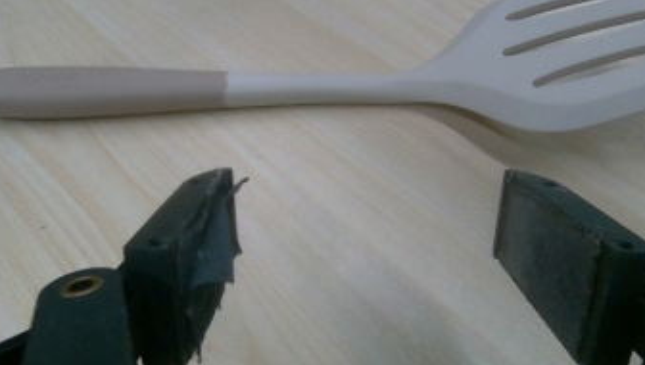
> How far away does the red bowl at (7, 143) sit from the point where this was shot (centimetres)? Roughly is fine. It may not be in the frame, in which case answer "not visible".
not visible
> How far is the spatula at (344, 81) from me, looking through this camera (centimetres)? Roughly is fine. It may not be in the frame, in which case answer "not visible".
18
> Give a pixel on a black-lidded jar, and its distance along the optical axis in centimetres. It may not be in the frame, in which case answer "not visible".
not visible
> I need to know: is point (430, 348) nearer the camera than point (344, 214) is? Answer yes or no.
yes
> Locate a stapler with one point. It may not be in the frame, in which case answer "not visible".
not visible
